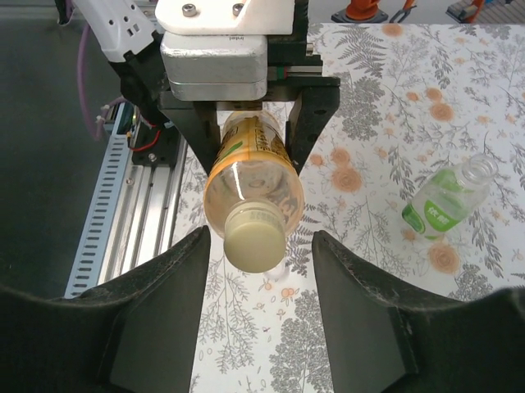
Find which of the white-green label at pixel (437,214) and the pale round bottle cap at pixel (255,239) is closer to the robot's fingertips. The pale round bottle cap.
